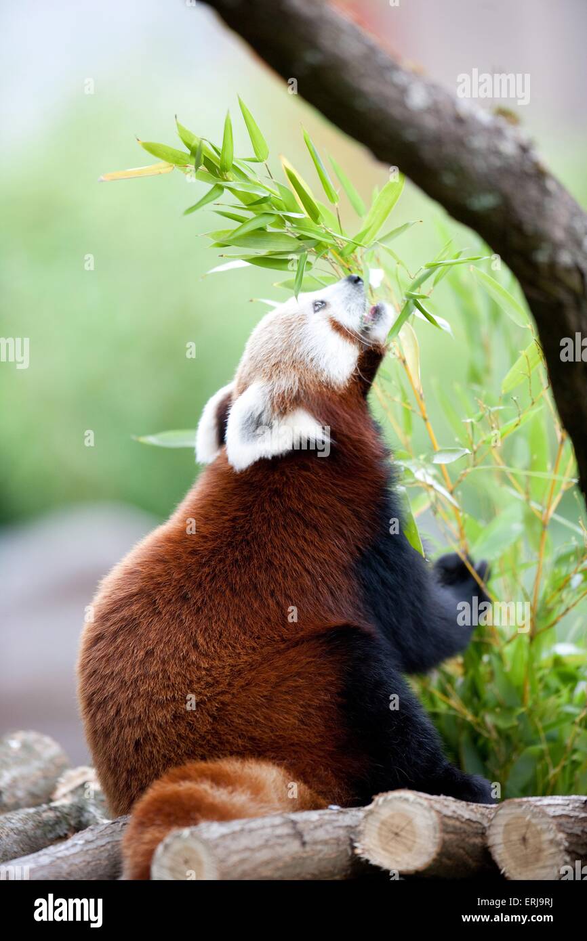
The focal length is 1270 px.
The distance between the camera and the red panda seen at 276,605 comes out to 1168 mm.
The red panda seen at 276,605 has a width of 328 mm.
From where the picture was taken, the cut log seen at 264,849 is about 1004 mm away.
